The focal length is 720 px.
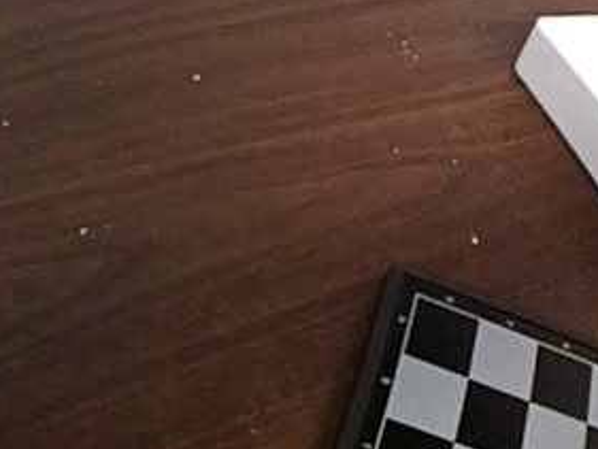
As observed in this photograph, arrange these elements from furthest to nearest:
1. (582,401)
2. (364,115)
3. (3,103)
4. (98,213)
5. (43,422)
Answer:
(364,115) → (3,103) → (98,213) → (582,401) → (43,422)

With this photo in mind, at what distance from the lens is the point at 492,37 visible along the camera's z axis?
489mm

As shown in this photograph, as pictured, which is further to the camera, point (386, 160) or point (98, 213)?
point (386, 160)

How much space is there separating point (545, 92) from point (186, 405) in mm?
306

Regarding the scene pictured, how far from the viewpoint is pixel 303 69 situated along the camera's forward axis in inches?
16.78

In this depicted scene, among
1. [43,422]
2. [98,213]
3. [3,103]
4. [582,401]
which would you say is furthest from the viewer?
[3,103]

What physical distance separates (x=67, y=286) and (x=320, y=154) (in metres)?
0.154

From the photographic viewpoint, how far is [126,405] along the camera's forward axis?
0.933 feet

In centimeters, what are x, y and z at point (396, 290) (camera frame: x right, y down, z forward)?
(4.5, 3.0, 32.6)

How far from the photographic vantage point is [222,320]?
317mm

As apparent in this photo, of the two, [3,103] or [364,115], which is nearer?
[3,103]

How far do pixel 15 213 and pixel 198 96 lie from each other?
12.5cm

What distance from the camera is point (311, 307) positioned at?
330 millimetres

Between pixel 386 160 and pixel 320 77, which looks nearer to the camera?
pixel 386 160

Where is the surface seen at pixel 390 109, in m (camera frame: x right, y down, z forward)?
(0.055, -0.068, 0.420)

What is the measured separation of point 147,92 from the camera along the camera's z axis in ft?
1.280

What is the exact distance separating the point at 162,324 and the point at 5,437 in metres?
0.085

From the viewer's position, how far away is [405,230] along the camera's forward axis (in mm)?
369

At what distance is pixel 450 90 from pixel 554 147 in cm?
7.5

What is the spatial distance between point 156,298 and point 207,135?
104 mm

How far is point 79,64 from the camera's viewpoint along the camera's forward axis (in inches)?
15.55

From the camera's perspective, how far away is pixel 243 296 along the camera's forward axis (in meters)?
0.327

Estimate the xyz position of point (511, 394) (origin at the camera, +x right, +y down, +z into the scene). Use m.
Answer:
(0.096, 0.074, 0.306)
